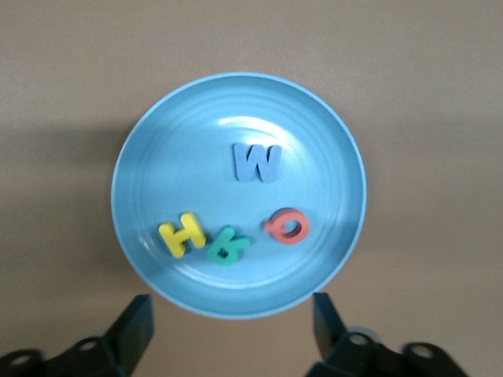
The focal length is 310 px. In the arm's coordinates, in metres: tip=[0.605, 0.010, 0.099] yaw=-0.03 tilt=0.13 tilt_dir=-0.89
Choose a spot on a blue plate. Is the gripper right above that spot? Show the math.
Blue plate: pixel (175, 169)
Spot straight below the gripper: (229, 237)
Error right in the image ≈ -0.041 m
Error up in the image ≈ 0.058 m
Image right, in the arm's axes = (cos(yaw), sin(yaw)) = (cos(-0.03), sin(-0.03)) = (1.000, -0.030)
Image up, in the arm's axes = (-sin(yaw), cos(yaw)) = (0.030, 1.000)
Move = error right × image right + error up × image up = -0.041 × (1.000, -0.030) + 0.058 × (0.030, 1.000) = (-0.039, 0.059) m
New position = tip + move = (0.605, 0.010) + (-0.039, 0.059) = (0.566, 0.069) m
Distance to move = √((-0.039)² + 0.059²) = 0.071 m
Lined up (within 0.02 m)? 0.071 ≥ 0.02, so no
